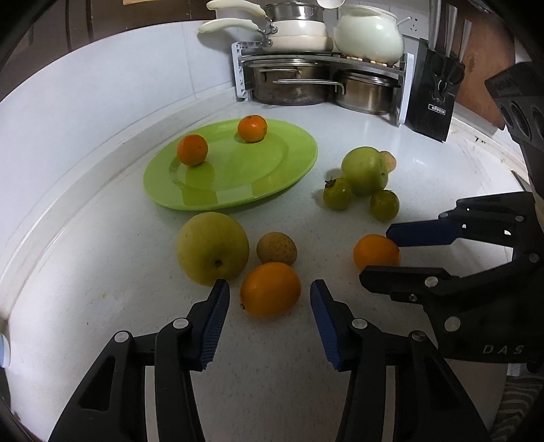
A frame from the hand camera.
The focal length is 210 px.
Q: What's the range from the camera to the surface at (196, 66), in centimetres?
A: 32.8
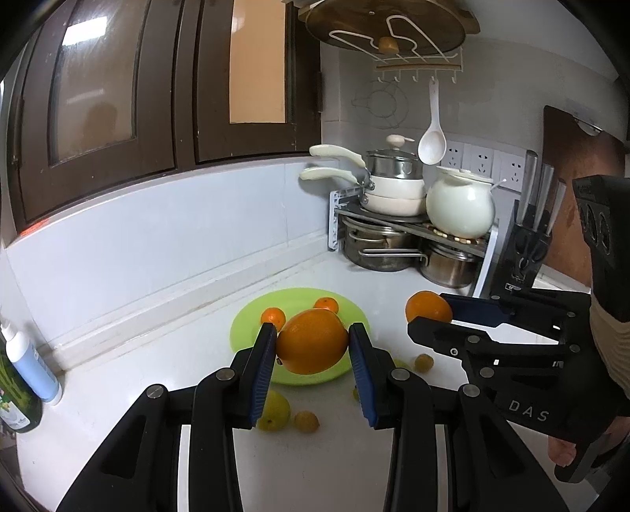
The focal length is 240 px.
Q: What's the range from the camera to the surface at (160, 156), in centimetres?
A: 35.4
